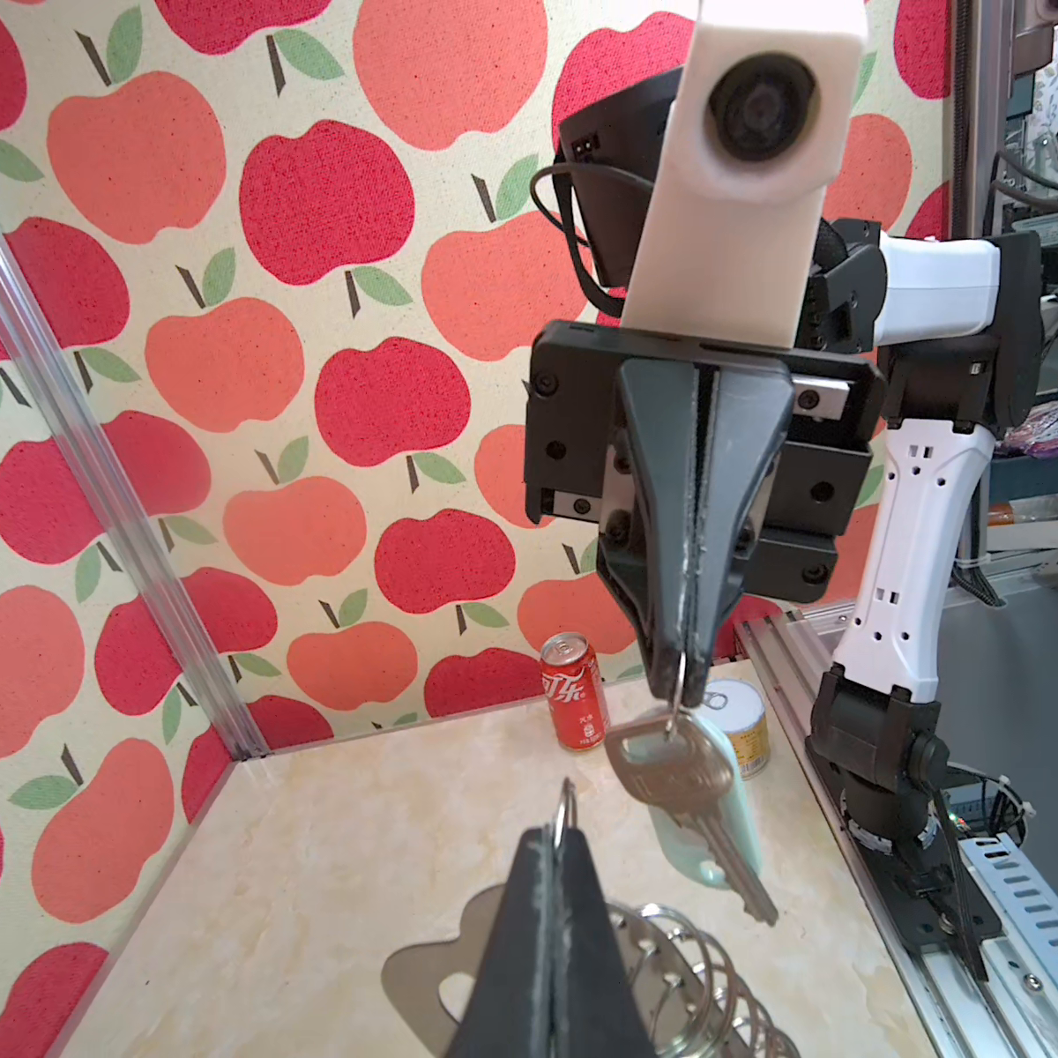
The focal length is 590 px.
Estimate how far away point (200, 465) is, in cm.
74.2
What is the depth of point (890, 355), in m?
0.422
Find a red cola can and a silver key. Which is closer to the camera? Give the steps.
Red cola can: at (566, 655), depth ≈ 65.3 cm
Silver key: at (672, 769), depth ≈ 11.3 cm
Compare the depths: 11.3 < 65.3
Closer: silver key
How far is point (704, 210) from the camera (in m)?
0.136
